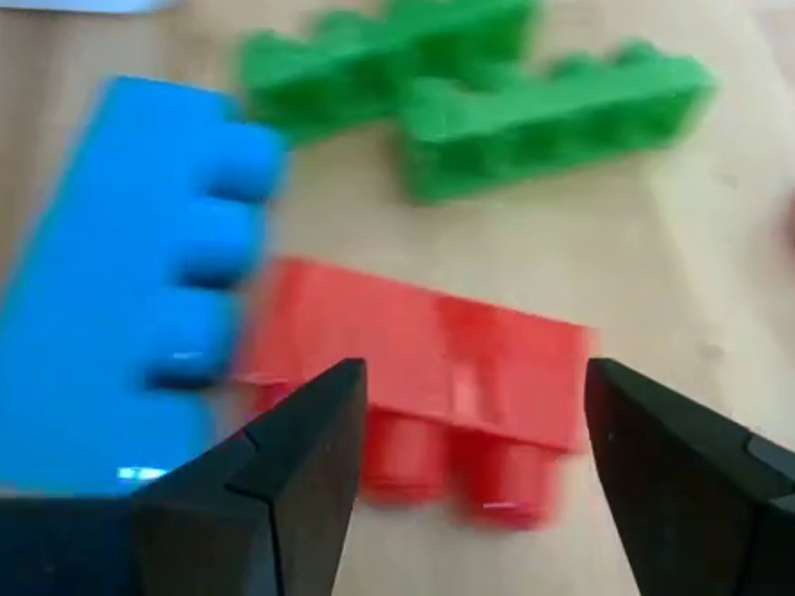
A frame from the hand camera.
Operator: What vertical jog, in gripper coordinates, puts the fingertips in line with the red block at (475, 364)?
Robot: 0.9 in down
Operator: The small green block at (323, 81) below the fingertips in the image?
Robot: no
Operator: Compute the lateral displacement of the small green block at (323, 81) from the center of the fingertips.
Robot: 1.8 in to the left
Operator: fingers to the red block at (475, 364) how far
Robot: 2.0 in
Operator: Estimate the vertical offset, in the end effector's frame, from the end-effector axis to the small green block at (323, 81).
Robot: 1.9 in up
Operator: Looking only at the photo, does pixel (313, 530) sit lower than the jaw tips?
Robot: yes
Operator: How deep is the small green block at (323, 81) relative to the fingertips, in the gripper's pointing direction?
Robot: 4.9 in
